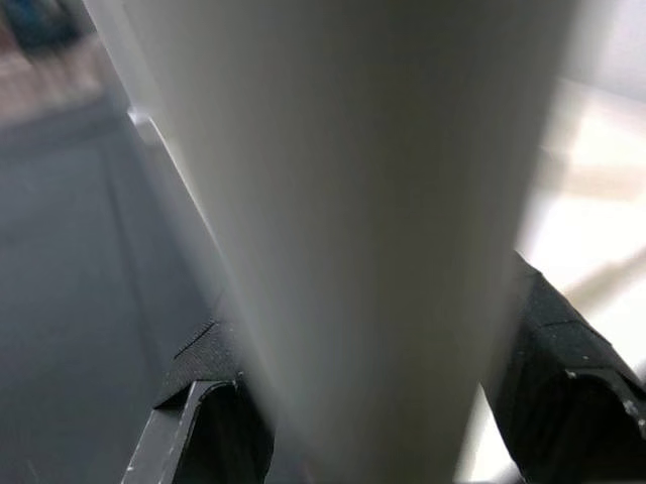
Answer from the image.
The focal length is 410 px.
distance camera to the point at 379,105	5 cm
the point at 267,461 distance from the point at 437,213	5 cm
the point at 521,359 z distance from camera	7 cm
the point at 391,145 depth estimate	5 cm
